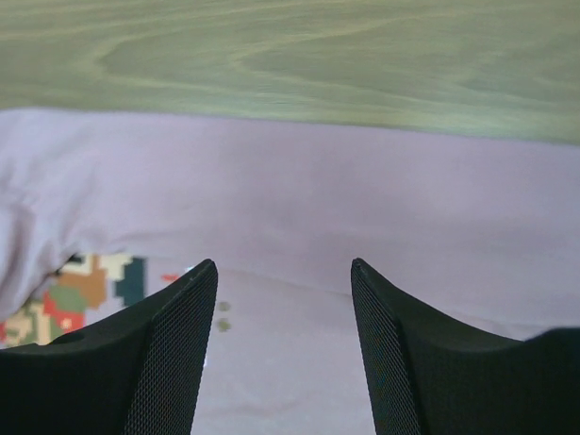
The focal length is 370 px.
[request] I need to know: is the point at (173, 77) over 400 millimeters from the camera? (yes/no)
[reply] no
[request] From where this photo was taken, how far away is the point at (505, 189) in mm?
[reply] 207
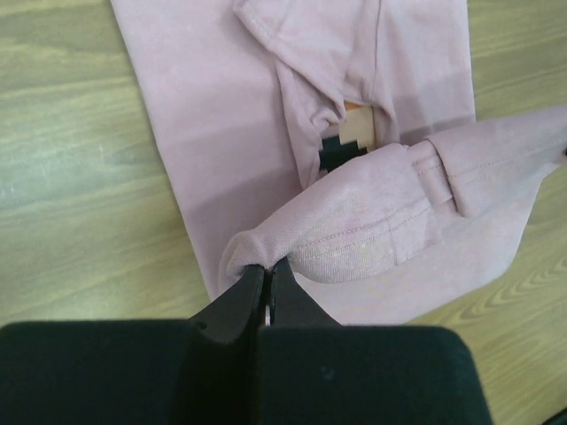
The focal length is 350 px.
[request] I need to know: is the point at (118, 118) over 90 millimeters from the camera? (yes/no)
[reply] yes
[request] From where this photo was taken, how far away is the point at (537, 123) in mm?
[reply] 197
